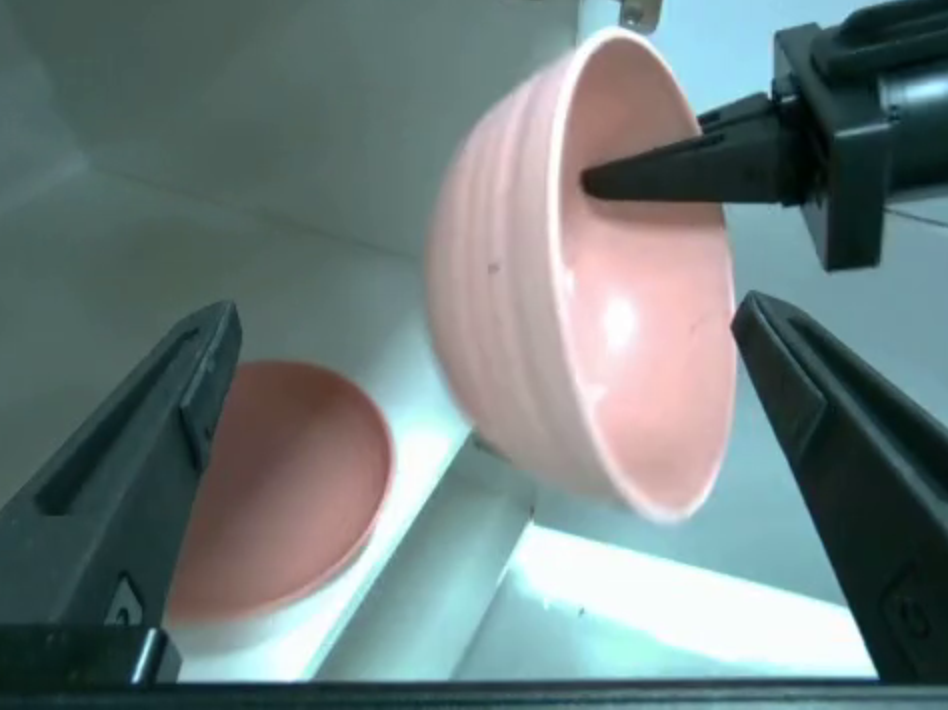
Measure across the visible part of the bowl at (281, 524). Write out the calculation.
Actual span: about 15.6 cm
Opposite edges: (246, 640), (329, 371)
Span in the image = sqrt((329 - 246)^2 + (640 - 371)^2) = 282 px
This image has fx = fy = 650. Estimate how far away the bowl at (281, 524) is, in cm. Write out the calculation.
Depth = focal length * actual span / span in the image = 650 * 15.6 / 282 = 36.0 cm
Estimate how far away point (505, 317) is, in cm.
19.4
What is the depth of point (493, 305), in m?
0.197
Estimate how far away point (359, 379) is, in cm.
43.4
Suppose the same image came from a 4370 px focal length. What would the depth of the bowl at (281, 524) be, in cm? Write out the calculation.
Depth = focal length * actual span / span in the image = 4370 * 15.6 / 282 = 241.7 cm
